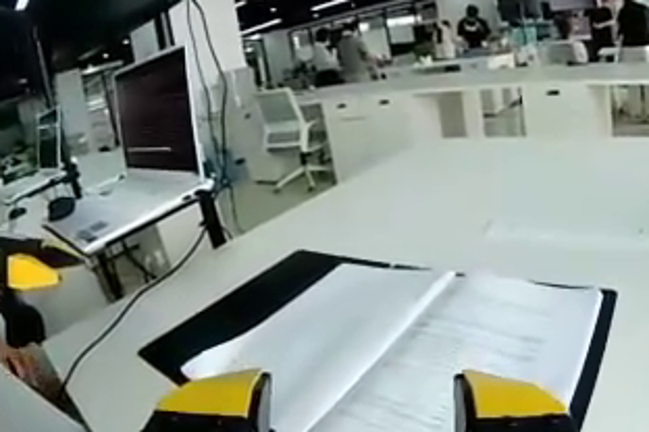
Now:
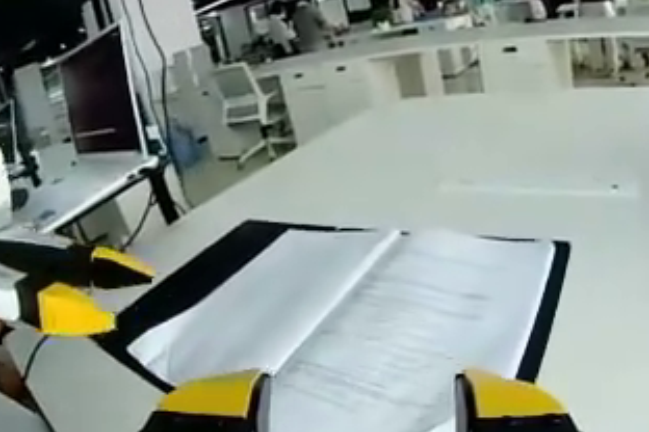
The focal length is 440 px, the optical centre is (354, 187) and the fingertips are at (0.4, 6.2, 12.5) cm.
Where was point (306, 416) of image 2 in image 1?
out of view
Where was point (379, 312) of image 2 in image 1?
[437, 349]
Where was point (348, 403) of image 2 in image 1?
out of view
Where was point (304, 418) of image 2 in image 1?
out of view
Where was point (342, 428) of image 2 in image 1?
out of view
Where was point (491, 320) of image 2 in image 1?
[544, 362]
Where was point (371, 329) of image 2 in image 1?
[429, 365]
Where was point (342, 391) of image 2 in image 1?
[402, 422]
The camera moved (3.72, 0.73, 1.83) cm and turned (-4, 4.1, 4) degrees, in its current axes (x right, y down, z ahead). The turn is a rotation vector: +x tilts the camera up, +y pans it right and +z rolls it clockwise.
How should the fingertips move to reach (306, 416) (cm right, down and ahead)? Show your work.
Match in image 1: out of view, so can't triangulate
Estimated depth ≈ 29.0 cm
Right of the camera ≈ -3.5 cm
Down from the camera ≈ 16.8 cm
From the fingertips = (right, down, depth) − fingertips = (-3.5, 16.8, 29.0) − (0.4, 6.2, 12.5) = (-3.9, 10.6, 16.5) cm
Between the fingers? no
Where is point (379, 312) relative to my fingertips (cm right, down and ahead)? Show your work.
Match in image 1: (437, 349)
Lens distortion: too large to triangulate
Estimated depth ≈ 38.5 cm
Right of the camera ≈ 2.3 cm
Down from the camera ≈ 11.3 cm
From the fingertips = (right, down, depth) − fingertips = (2.3, 11.3, 38.5) − (0.4, 6.2, 12.5) = (1.9, 5.1, 26.0) cm
Between the fingers? no
